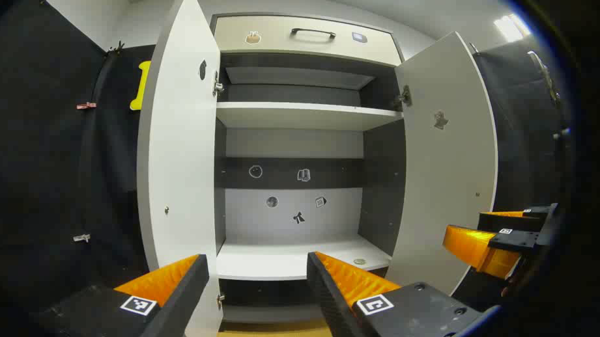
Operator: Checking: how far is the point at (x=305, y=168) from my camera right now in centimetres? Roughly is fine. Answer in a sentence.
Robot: The z-distance from the camera to the point at (x=305, y=168) is 72 cm.
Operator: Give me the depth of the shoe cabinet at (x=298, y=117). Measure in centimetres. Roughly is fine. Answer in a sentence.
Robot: The depth of the shoe cabinet at (x=298, y=117) is 54 cm.
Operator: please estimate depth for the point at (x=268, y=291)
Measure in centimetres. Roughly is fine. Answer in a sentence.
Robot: The point at (x=268, y=291) has a depth from the camera of 61 cm.
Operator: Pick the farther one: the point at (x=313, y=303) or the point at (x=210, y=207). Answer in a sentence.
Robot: Of the point at (x=313, y=303) and the point at (x=210, y=207), the camera is farther from the point at (x=313, y=303).
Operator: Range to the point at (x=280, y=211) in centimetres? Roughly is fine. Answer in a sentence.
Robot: Along the camera's viewing axis, the point at (x=280, y=211) is 70 cm out.
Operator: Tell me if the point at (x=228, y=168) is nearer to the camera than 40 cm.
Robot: no
